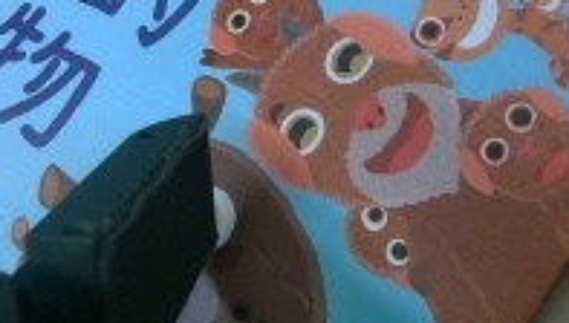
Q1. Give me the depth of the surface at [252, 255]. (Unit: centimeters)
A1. 7.4cm.

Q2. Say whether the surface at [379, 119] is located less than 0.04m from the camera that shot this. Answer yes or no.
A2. No.

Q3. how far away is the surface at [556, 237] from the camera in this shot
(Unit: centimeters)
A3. 6.5cm.

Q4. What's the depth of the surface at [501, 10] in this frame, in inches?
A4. 2.9in.

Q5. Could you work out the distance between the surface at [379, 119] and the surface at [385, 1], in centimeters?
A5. 1.6cm.

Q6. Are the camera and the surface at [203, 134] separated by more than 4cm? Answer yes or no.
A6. Yes.

